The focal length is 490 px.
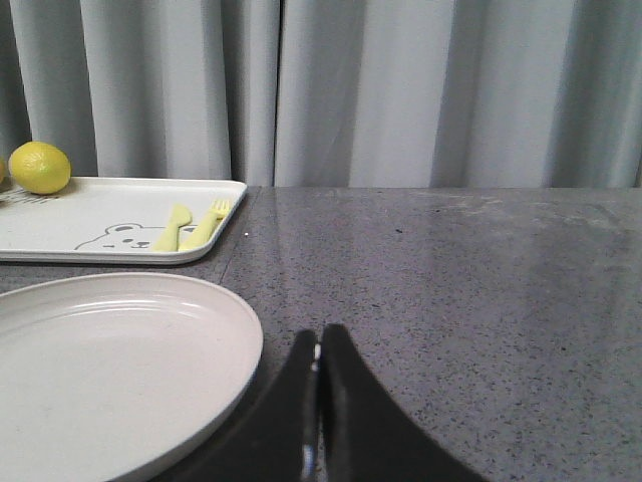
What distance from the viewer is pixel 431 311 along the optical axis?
1.196 feet

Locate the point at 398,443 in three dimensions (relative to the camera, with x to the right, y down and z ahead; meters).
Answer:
(0.011, 0.029, 0.068)

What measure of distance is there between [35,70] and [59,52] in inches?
1.61

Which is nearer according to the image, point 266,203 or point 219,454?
point 219,454

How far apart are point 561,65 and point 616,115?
0.116 metres

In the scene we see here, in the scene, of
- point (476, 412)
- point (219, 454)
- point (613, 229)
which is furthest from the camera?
point (613, 229)

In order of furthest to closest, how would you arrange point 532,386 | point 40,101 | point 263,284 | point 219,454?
point 40,101, point 263,284, point 532,386, point 219,454

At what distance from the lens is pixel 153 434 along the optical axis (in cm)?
24.2

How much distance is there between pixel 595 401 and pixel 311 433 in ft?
0.846

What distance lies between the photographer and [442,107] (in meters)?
0.686

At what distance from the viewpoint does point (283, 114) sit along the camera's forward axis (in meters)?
0.679

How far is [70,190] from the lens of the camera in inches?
25.67

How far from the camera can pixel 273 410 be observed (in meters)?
0.079

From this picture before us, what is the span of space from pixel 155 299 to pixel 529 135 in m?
0.583

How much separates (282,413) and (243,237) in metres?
0.434

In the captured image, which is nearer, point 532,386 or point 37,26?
point 532,386

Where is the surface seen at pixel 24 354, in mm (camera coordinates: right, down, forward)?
(-179, 77, 305)

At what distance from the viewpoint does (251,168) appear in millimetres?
706

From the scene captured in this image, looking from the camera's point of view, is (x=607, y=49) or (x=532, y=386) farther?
(x=607, y=49)

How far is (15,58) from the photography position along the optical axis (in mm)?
686

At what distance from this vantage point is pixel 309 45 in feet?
2.114

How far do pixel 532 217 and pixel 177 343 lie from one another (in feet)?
1.471

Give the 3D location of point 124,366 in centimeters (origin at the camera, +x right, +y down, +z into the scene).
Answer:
(-11.4, 8.1, 29.4)
